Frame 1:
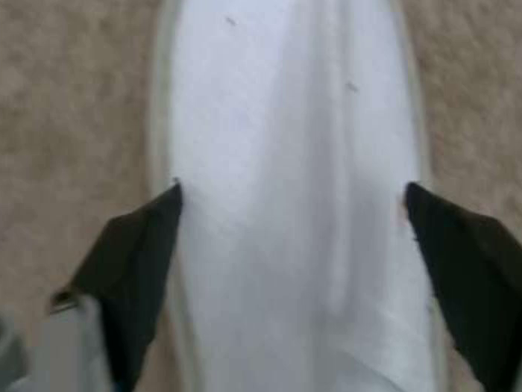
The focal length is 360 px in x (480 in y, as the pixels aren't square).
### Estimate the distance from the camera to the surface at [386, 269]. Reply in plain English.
The depth is 14.7 cm.

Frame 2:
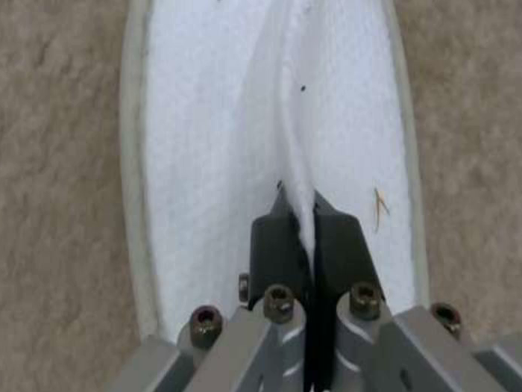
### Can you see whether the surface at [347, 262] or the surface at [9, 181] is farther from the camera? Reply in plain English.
That would be the surface at [9, 181].

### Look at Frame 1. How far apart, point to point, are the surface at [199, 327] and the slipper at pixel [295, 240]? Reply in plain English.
It comes to 4.5 cm.

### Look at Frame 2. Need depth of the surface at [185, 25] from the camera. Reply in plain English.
Close to 14.6 cm.

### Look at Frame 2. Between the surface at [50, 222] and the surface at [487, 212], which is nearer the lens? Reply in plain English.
The surface at [50, 222], I think.

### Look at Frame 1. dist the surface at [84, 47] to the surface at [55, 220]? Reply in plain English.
Roughly 5.1 cm.

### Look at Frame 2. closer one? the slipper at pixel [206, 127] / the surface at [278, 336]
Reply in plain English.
The surface at [278, 336] is closer.

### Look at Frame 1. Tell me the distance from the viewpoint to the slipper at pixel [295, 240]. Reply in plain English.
The slipper at pixel [295, 240] sits about 14.3 cm away.

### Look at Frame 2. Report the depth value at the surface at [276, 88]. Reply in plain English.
It's about 14.0 cm away.

